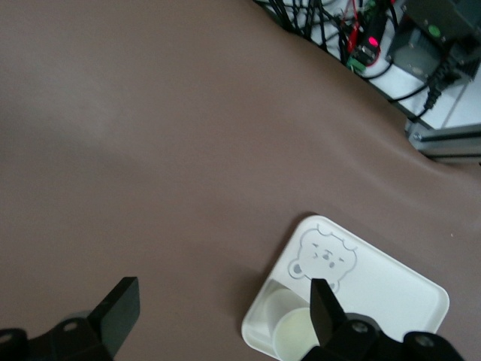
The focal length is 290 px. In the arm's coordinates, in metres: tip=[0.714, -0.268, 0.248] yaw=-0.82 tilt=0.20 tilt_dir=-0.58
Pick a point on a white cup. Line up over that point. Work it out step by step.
White cup: at (291, 330)
Where the gripper would land: (201, 221)
Offset right in the picture ≈ 0.099 m
Offset up in the picture ≈ -0.124 m
Picture right, in the arm's axes = (cos(yaw), sin(yaw)) = (cos(-0.82), sin(-0.82)) = (0.682, -0.731)
Picture up, in the arm's axes = (-sin(yaw), cos(yaw)) = (0.731, 0.682)
Move = offset right × picture right + offset up × picture up = 0.099 × (0.682, -0.731) + (-0.124) × (0.731, 0.682) = (-0.023, -0.157) m
New position = tip + move = (0.714, -0.268) + (-0.023, -0.157) = (0.691, -0.425) m
Length of the move = √((-0.023)² + (-0.157)²) = 0.159 m
Lined up before moving (within 0.02 m)? 0.159 ≥ 0.02, so no
